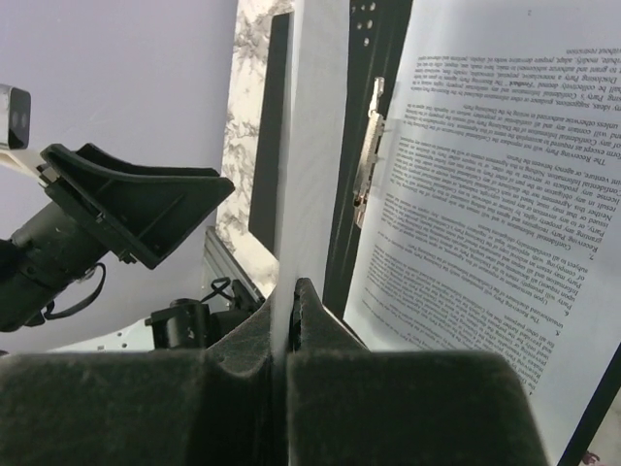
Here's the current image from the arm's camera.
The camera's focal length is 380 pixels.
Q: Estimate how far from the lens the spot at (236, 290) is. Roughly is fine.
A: 64 cm or so.
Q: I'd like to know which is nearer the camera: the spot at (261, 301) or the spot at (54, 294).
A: It looks like the spot at (54, 294) is nearer.
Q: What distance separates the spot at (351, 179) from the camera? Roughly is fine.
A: About 37 cm.
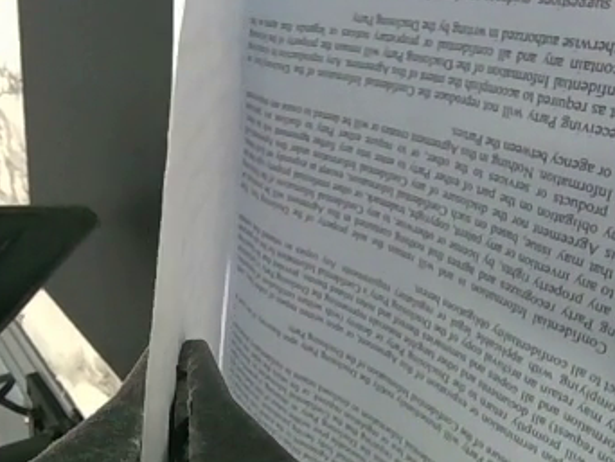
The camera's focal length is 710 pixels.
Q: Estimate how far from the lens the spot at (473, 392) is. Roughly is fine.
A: 20 cm or so.
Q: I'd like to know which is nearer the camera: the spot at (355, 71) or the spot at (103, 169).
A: It looks like the spot at (355, 71) is nearer.
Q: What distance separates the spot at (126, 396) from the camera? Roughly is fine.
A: About 10 cm.
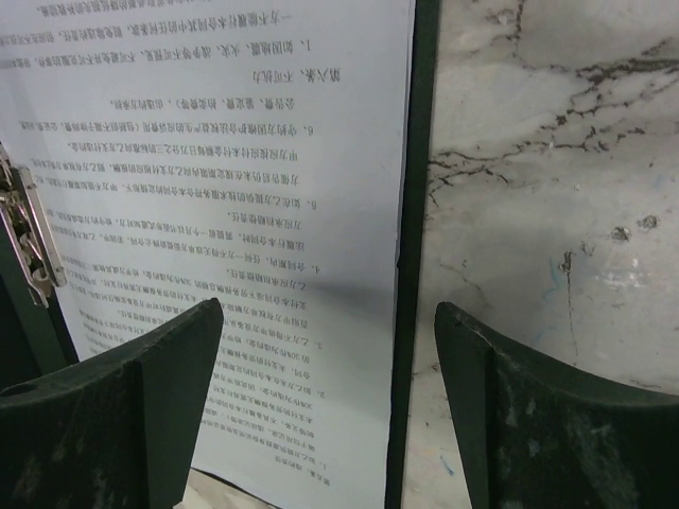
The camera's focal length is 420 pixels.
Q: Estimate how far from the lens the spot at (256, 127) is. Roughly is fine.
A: 15 cm or so.
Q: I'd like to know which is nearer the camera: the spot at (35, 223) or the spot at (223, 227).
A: It looks like the spot at (223, 227) is nearer.
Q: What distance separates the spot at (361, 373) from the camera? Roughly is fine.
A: About 18 cm.
